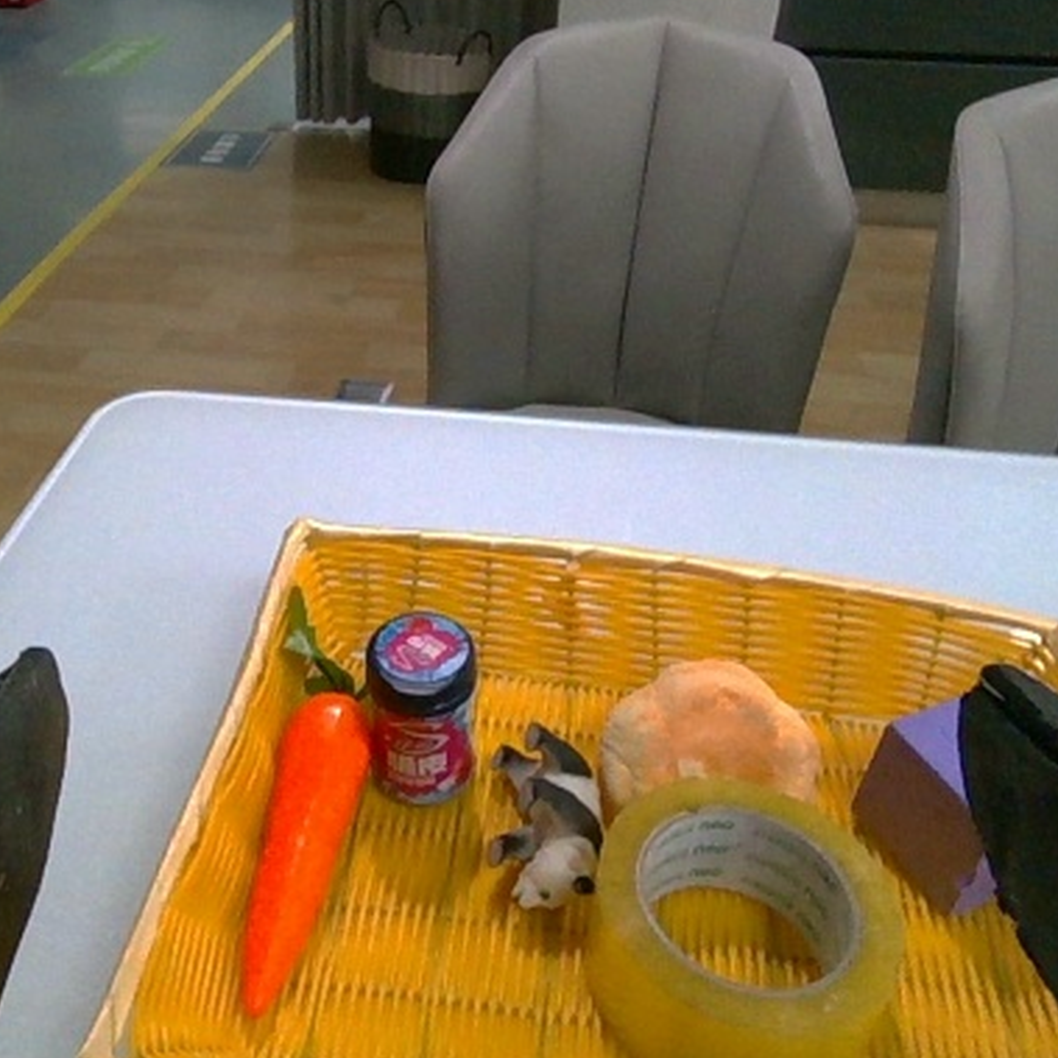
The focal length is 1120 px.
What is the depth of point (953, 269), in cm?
95.5
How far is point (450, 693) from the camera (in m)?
0.453
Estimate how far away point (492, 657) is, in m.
0.566
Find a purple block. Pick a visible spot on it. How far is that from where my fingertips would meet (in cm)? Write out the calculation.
Where the fingertips would meet: pixel (497, 697), depth ≈ 10.2 cm
Purple block: pixel (914, 816), depth ≈ 45.8 cm
Ahead = object depth - fingertip depth = 45.8 - 10.2 = 35.6 cm
Right of the fingertips ≈ 20.4 cm
Down from the fingertips ≈ 12.5 cm
Total distance = √(ahead² + right² + down²) = √(35.6² + 20.4² + 12.5²) = 42.9 cm
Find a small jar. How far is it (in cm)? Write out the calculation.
Pixel: (422, 654)
Opposite edges: (421, 612), (421, 802)
Size in the image = 802 - 612 = 190 px
Physical size ≈ 8.6 cm
Distance from the camera = focal length · physical size / size in the image = 1120 · 8.6 / 190 = 50.7 cm
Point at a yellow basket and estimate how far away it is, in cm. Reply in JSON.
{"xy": [436, 997], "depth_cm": 42.4}
